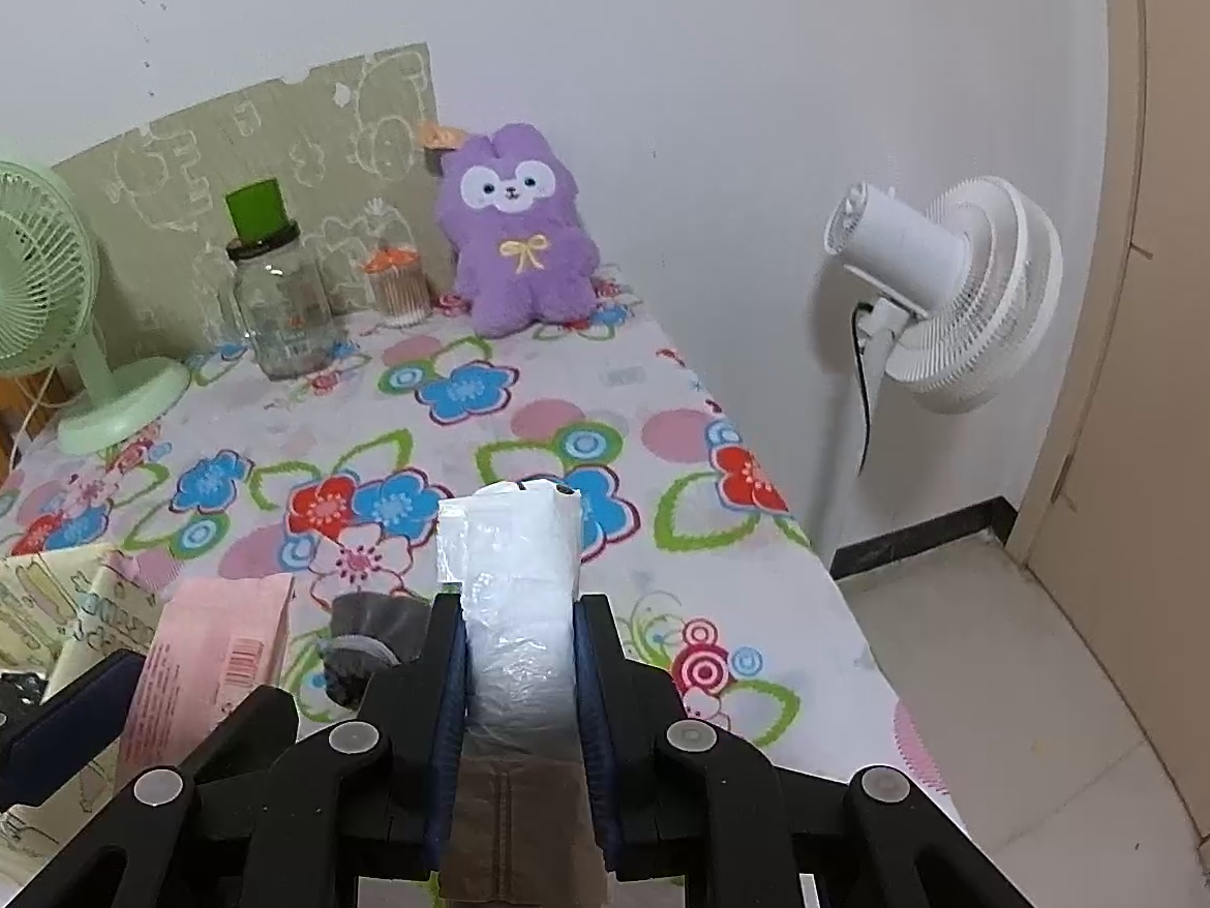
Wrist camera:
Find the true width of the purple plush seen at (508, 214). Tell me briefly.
12.2 cm or so.
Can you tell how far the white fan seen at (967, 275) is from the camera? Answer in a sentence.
It's about 53.7 cm away.
